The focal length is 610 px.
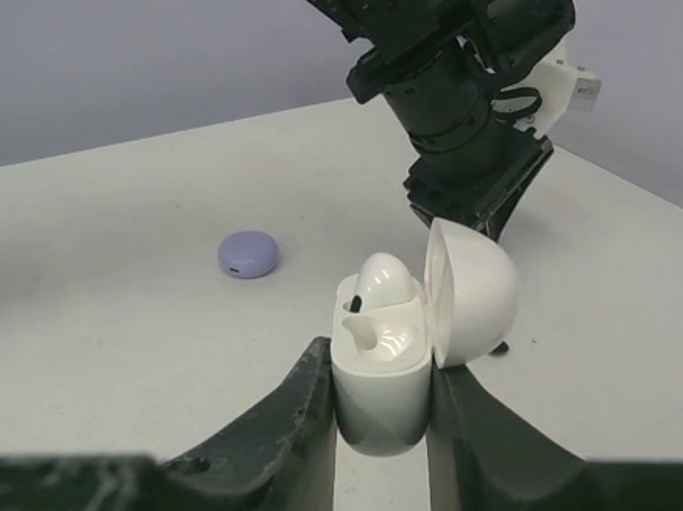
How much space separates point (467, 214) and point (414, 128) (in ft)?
0.234

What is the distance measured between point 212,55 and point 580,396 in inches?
24.47

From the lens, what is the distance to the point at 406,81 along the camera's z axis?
35.6cm

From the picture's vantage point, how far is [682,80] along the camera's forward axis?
604 millimetres

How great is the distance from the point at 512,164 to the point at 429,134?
69mm

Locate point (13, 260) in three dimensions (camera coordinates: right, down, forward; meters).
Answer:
(-0.265, 0.005, 0.512)

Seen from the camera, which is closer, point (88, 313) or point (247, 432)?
point (247, 432)

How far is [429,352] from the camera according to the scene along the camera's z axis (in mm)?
118

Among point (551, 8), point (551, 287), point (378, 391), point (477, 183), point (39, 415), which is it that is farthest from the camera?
point (551, 287)

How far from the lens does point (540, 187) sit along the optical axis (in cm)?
64.1

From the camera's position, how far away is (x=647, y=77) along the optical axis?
2.085 ft

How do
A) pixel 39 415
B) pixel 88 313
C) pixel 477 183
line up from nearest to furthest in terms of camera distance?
pixel 39 415, pixel 477 183, pixel 88 313

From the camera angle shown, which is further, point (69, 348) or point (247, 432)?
point (69, 348)

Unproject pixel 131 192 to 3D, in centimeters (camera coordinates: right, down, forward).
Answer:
(-20.2, -6.1, 60.9)

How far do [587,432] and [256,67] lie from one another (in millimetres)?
648

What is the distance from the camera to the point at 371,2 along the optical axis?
1.045 feet

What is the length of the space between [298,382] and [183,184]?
0.540m

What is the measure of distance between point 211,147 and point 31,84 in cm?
20.7

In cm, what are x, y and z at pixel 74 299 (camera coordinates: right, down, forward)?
(-20.0, 3.4, 47.1)

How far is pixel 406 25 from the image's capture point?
329 millimetres

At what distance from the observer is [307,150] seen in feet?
2.289

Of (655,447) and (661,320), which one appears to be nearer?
(655,447)

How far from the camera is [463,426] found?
0.089 m
